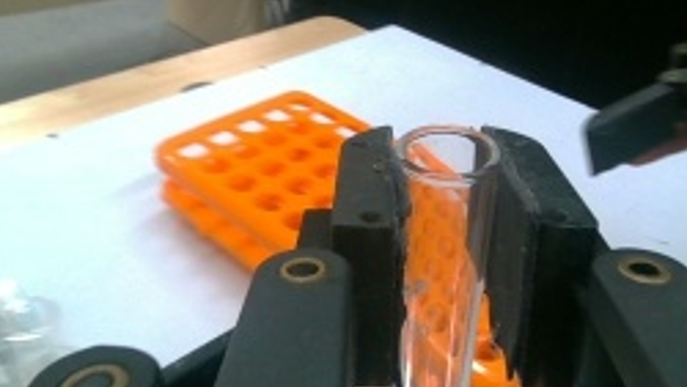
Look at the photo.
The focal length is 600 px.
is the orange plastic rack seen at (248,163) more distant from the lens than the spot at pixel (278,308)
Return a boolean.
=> True
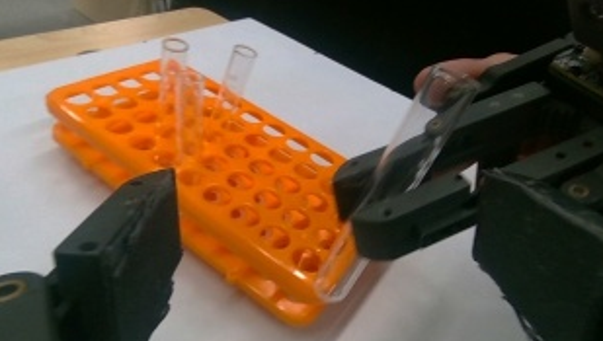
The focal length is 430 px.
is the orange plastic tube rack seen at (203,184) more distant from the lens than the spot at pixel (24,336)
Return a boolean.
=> True
